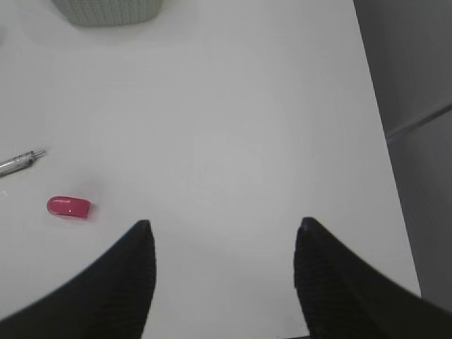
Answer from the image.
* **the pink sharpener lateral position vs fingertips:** 153 mm to the left
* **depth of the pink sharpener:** 353 mm
